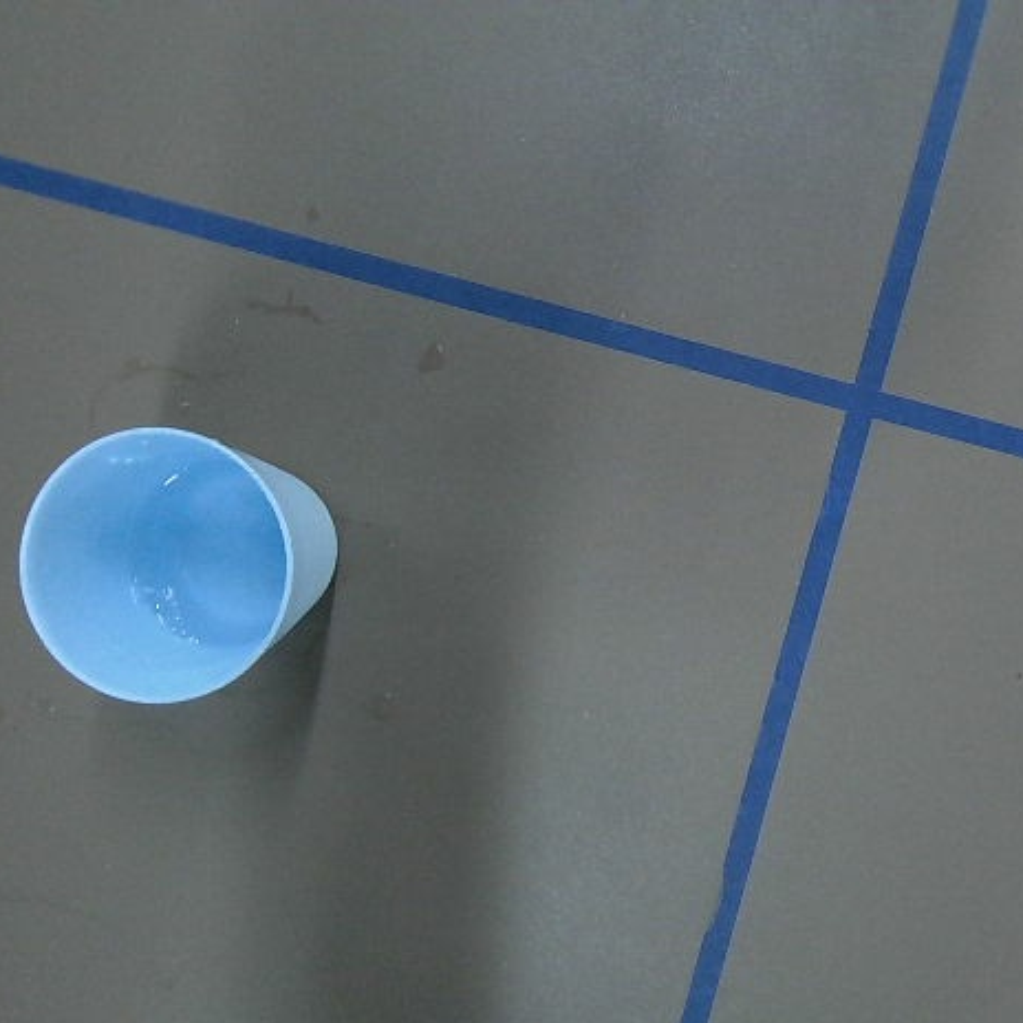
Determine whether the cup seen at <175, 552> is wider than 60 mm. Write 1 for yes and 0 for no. 1
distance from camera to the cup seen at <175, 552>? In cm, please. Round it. 36 cm
